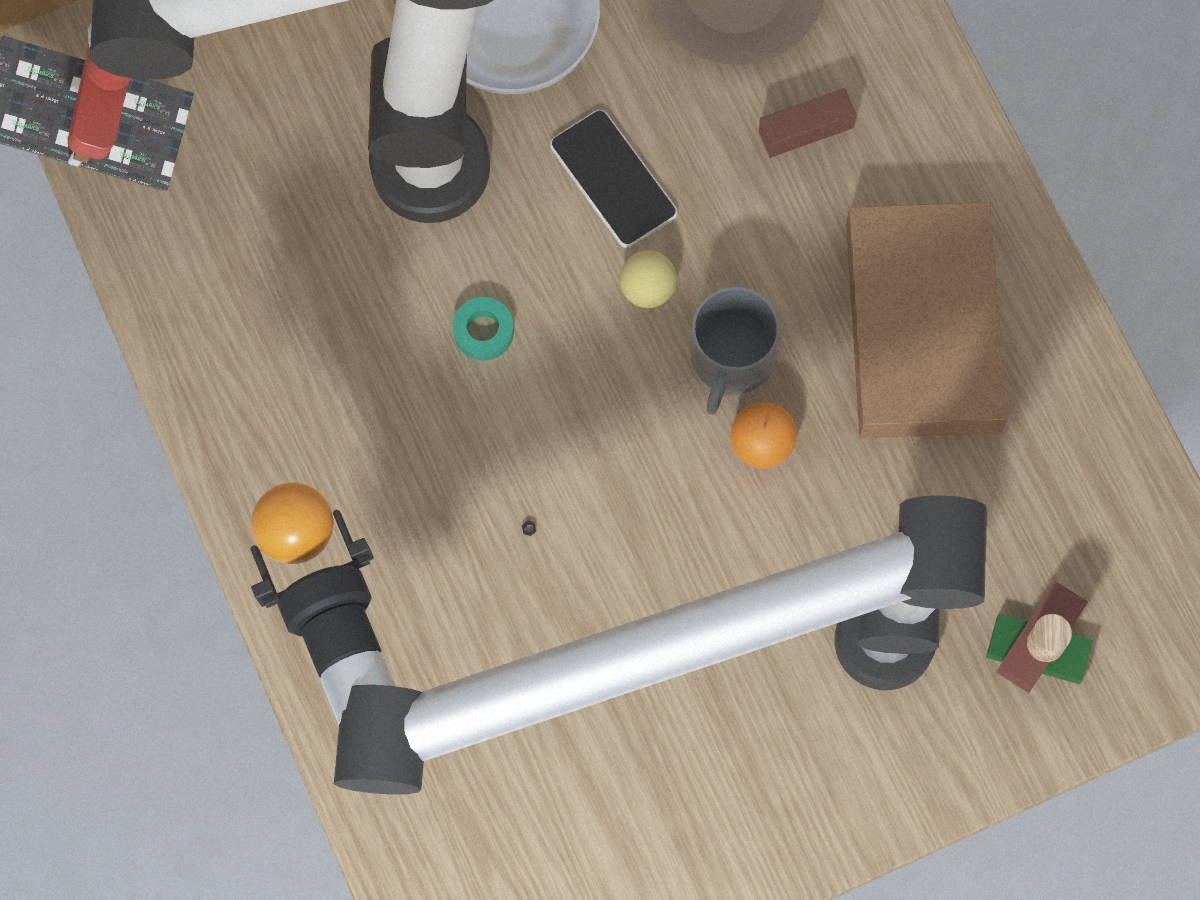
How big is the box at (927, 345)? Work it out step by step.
Physical size ≈ 23.1 cm
Opposite edges: (919, 205), (933, 435)
Size in pixels = √((933 − 919)² + (435 − 205)²) = 230 px
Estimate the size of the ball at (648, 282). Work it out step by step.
Physical size ≈ 5.6 cm
Opposite edges: (648, 250), (648, 307)
Size in pixels = 307 − 250 = 57 px
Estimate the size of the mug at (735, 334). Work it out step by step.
Physical size ≈ 10.5 cm
Opposite edges: (735, 287), (735, 394)
Size in pixels = 394 − 287 = 107 px
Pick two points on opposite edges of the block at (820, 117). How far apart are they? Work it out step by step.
Physical size ≈ 9.6 cm
Opposite edges: (762, 138), (852, 106)
Size in pixels = √((852 − 762)² + (138 − 106)²) = 96 px
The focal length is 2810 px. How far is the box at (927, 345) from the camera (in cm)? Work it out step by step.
Depth = focal length × physical size / size in pixels = 2810 × 23.1 / 230 = 282.2 cm
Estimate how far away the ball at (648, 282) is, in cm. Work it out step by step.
Depth = focal length × physical size / size in pixels = 2810 × 5.6 / 57 = 276.1 cm
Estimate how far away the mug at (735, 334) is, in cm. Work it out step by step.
Depth = focal length × physical size / size in pixels = 2810 × 10.5 / 107 = 275.7 cm
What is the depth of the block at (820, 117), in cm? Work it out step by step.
Depth = focal length × physical size / size in pixels = 2810 × 9.6 / 96 = 281.0 cm
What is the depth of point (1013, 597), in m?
2.706
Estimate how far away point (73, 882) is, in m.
3.594
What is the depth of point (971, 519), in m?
2.331
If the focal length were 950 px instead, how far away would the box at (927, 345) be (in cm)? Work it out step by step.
Depth = focal length × physical size / size in pixels = 950 × 23.1 / 230 = 95.4 cm
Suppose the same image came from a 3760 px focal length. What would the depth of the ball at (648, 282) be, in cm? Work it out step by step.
Depth = focal length × physical size / size in pixels = 3760 × 5.6 / 57 = 369.4 cm
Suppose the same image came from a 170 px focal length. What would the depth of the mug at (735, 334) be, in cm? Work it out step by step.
Depth = focal length × physical size / size in pixels = 170 × 10.5 / 107 = 16.7 cm
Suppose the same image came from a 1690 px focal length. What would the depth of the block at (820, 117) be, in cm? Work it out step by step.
Depth = focal length × physical size / size in pixels = 1690 × 9.6 / 96 = 169.0 cm
